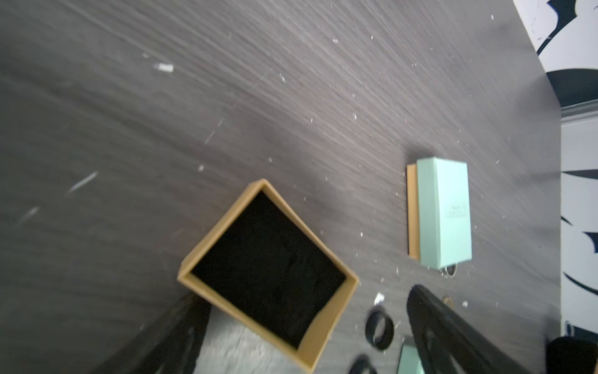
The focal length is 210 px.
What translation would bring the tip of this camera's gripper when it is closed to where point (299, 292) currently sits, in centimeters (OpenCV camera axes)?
(-0.3, 0.7, 1.8)

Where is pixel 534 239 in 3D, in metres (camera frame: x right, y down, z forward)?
(0.394, 0.096, 0.358)

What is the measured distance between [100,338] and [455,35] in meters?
0.389

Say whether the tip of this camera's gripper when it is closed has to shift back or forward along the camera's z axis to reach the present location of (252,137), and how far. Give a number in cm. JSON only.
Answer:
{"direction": "forward", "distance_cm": 2.3}

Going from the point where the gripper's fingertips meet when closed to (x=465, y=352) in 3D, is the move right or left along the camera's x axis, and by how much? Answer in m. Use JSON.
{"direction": "right", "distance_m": 0.048}

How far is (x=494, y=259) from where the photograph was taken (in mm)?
269

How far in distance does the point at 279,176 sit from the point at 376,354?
0.144 metres

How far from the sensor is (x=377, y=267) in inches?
6.37

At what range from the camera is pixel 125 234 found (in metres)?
0.087

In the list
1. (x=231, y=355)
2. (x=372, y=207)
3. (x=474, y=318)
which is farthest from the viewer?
(x=474, y=318)

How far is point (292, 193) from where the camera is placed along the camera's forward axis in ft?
0.421

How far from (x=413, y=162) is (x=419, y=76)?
0.275ft

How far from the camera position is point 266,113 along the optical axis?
4.84 inches

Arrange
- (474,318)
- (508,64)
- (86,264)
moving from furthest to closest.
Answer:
(508,64), (474,318), (86,264)

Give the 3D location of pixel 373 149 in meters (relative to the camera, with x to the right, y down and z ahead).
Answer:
(0.055, -0.023, 0.168)

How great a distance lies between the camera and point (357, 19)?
0.168m

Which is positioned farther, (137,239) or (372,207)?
(372,207)

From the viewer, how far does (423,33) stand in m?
0.218

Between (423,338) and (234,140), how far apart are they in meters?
0.121

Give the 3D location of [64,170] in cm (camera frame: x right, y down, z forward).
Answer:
(-9.2, -0.3, 8.0)

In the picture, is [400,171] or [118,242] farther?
[400,171]

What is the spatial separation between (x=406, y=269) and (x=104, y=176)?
8.14 inches

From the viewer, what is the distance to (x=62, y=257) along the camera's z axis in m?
0.078

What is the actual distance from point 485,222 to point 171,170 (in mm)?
337

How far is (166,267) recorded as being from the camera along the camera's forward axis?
0.094 metres

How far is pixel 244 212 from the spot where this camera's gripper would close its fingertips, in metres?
0.047

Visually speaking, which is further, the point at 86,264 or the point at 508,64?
the point at 508,64
